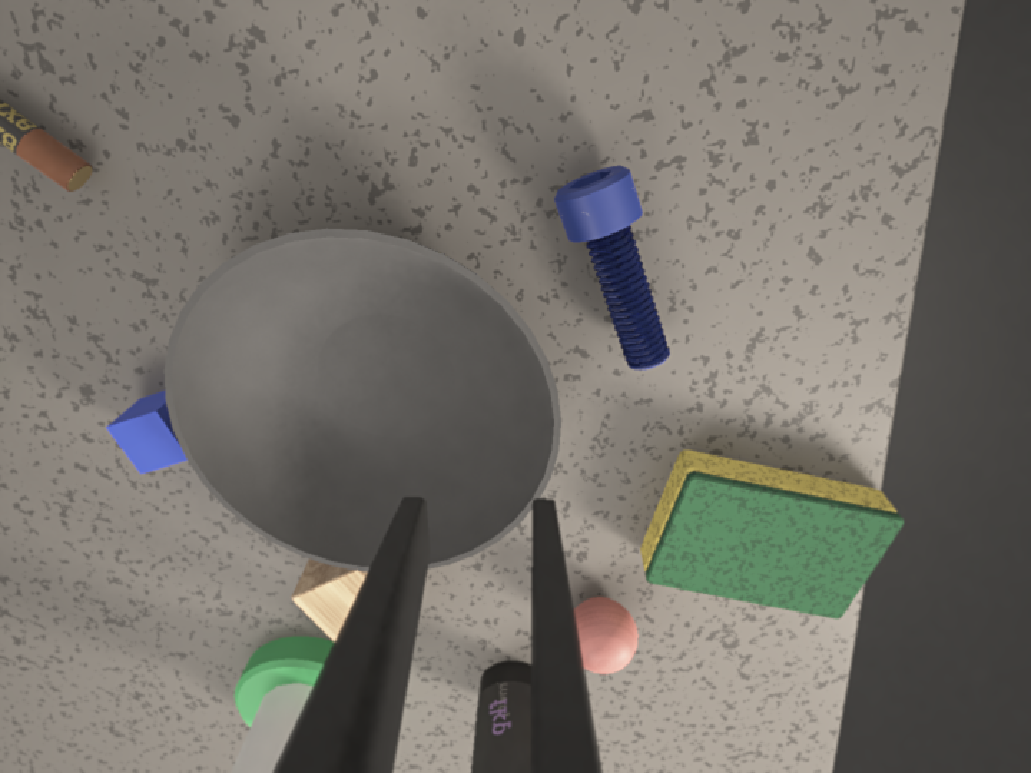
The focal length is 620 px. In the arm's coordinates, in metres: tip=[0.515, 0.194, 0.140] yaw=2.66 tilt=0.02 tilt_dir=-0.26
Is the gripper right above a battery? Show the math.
Battery: at (42, 151)
Spot straight below the gripper: (508, 314)
Gap right in the image ≈ -0.185 m
Gap up in the image ≈ 0.056 m
Image right, in the arm's axes = (cos(yaw), sin(yaw)) = (cos(2.66), sin(2.66)) = (-0.886, 0.463)
Image up, in the arm's axes = (-sin(yaw), cos(yaw)) = (-0.463, -0.886)
Move = gap right × image right + gap up × image up = -0.185 × (-0.886, 0.463) + 0.056 × (-0.463, -0.886) = (0.138, -0.135) m
New position = tip + move = (0.515, 0.194) + (0.138, -0.135) = (0.653, 0.059) m
Length of the move = √(0.138² + (-0.135)²) = 0.193 m
Lined up (within 0.02 m)? 0.193 ≥ 0.02, so no
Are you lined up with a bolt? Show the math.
Bolt: at (616, 258)
Spot straight below the gripper: (508, 314)
Gap right in the image ≈ 0.043 m
Gap up in the image ≈ 0.018 m
Image right, in the arm's axes = (cos(yaw), sin(yaw)) = (cos(2.66), sin(2.66)) = (-0.886, 0.463)
Image up, in the arm's axes = (-sin(yaw), cos(yaw)) = (-0.463, -0.886)
Move = gap right × image right + gap up × image up = 0.043 × (-0.886, 0.463) + 0.018 × (-0.463, -0.886) = (-0.046, 0.004) m
New position = tip + move = (0.515, 0.194) + (-0.046, 0.004) = (0.469, 0.198) m
Length of the move = √((-0.046)² + 0.004²) = 0.046 m
Lined up (within 0.02 m)? 0.046 ≥ 0.02, so no
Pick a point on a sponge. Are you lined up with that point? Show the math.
Sponge: at (766, 534)
Spot straight below the gripper: (508, 314)
Gap right in the image ≈ 0.126 m
Gap up in the image ≈ -0.119 m
Image right, in the arm's axes = (cos(yaw), sin(yaw)) = (cos(2.66), sin(2.66)) = (-0.886, 0.463)
Image up, in the arm's axes = (-sin(yaw), cos(yaw)) = (-0.463, -0.886)
Move = gap right × image right + gap up × image up = 0.126 × (-0.886, 0.463) + (-0.119) × (-0.463, -0.886) = (-0.057, 0.164) m
New position = tip + move = (0.515, 0.194) + (-0.057, 0.164) = (0.458, 0.358) m
Length of the move = √((-0.057)² + 0.164²) = 0.174 m
Lined up (within 0.02 m)? 0.174 ≥ 0.02, so no
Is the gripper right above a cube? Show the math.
Cube: at (148, 434)
Spot straight below the gripper: (508, 314)
Gap right in the image ≈ -0.168 m
Gap up in the image ≈ -0.067 m
Image right, in the arm's axes = (cos(yaw), sin(yaw)) = (cos(2.66), sin(2.66)) = (-0.886, 0.463)
Image up, in the arm's axes = (-sin(yaw), cos(yaw)) = (-0.463, -0.886)
Move = gap right × image right + gap up × image up = -0.168 × (-0.886, 0.463) + (-0.067) × (-0.463, -0.886) = (0.180, -0.018) m
New position = tip + move = (0.515, 0.194) + (0.180, -0.018) = (0.695, 0.176) m
Length of the move = √(0.180² + (-0.018)²) = 0.181 m
Lined up (within 0.02 m)? 0.181 ≥ 0.02, so no
